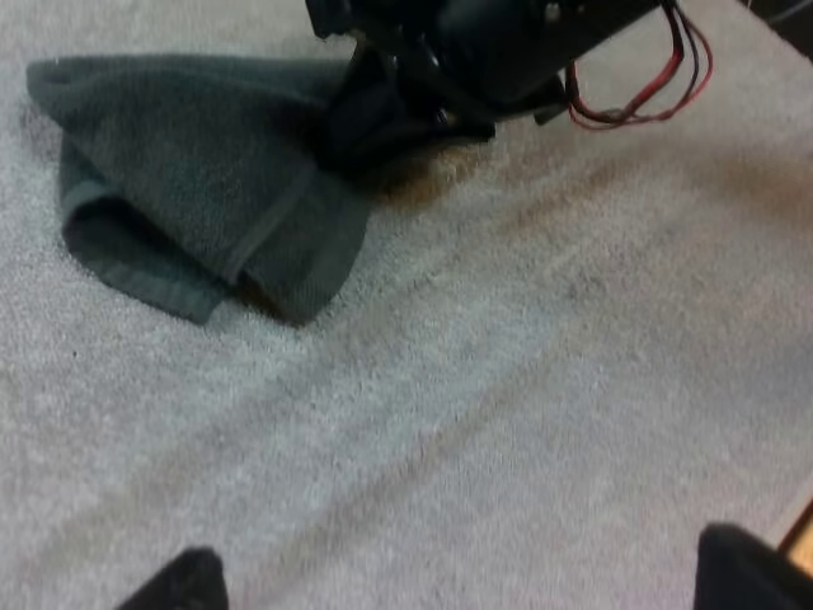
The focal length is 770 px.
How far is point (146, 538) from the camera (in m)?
0.291
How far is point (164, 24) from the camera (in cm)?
41.5
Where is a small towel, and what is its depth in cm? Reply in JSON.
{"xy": [196, 196], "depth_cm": 33.8}
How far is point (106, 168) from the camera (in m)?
0.337
